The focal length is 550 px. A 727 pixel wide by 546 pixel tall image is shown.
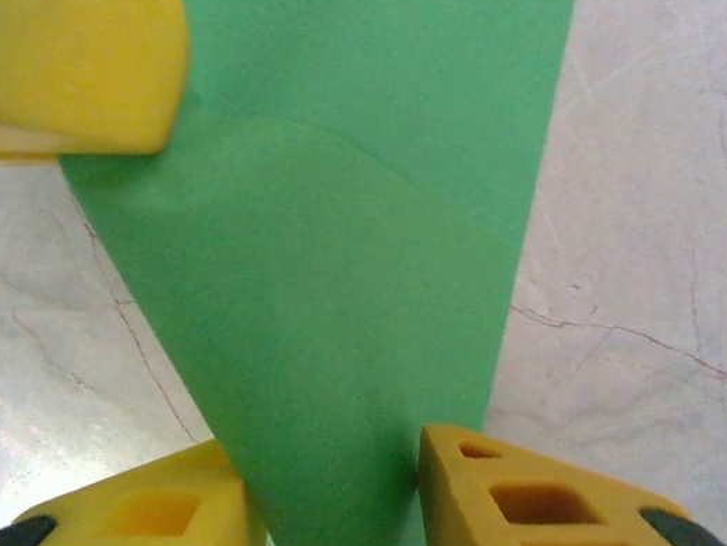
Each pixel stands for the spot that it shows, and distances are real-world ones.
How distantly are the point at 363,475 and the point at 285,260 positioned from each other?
0.037m

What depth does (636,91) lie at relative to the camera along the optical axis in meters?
0.113

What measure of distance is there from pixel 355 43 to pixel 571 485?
0.278 feet

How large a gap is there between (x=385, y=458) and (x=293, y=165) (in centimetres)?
5.4

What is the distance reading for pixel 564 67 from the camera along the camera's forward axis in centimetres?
11.3

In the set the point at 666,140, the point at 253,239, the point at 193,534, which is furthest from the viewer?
the point at 666,140

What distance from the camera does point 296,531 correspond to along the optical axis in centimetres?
8.3

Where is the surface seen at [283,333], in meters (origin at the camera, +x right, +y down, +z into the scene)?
(-0.013, 0.010, 0.087)

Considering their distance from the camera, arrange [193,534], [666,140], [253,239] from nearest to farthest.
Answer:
[193,534] < [253,239] < [666,140]

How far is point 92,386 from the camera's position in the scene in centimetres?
10.6

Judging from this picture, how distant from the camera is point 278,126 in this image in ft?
0.337

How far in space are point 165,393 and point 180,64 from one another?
0.068 m

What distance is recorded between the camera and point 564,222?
11.0cm

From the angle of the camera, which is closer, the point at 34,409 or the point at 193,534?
the point at 193,534

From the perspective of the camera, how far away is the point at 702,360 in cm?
10.8

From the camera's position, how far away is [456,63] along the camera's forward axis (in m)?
0.108

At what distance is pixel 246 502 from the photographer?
74mm

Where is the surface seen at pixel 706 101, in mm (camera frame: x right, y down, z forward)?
(70, -35, 113)

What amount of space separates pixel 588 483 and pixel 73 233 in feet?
0.331

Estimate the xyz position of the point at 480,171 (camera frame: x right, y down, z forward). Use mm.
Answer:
(23, -20, 108)

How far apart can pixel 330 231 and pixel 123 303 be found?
0.146 feet

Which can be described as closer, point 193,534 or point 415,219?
point 193,534
